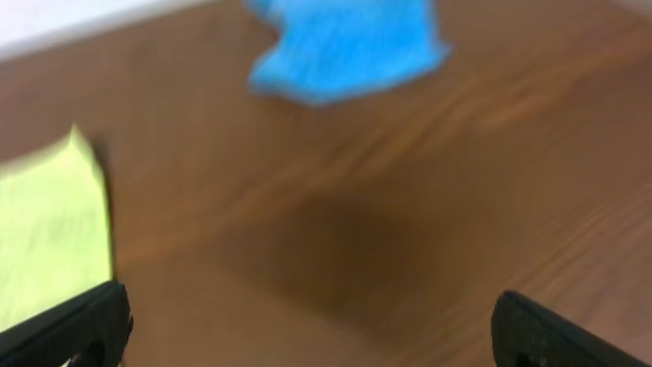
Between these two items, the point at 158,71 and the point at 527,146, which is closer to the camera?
the point at 527,146

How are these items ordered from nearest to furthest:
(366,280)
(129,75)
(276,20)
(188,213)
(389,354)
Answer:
(389,354) → (366,280) → (188,213) → (129,75) → (276,20)

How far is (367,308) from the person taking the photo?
0.250 m

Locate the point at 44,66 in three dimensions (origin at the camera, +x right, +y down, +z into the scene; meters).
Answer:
(-0.311, -0.129, 0.397)

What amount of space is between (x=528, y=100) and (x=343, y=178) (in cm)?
18.3

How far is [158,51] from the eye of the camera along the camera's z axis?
40.0 cm

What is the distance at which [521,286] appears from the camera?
254mm

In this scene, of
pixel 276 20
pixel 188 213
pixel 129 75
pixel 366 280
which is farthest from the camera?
pixel 276 20

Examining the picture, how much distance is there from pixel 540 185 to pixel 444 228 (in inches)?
3.34

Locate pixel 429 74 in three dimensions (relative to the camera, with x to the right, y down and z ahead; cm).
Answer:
(9.7, -10.3, 35.9)

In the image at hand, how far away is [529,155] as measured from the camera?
30.7 cm

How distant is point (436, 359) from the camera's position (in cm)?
23.3

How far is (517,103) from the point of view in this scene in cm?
33.6

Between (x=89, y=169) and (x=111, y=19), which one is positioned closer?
(x=89, y=169)

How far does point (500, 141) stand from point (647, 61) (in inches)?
6.87

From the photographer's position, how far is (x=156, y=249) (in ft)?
0.911

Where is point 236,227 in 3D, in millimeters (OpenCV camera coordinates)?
(-68, 34, 284)

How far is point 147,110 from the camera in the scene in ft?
1.161

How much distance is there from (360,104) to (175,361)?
25.0 cm

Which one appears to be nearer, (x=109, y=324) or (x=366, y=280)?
(x=109, y=324)

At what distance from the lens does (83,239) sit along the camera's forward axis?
279mm

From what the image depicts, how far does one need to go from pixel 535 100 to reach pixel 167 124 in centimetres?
33.3

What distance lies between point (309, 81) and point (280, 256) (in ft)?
0.570
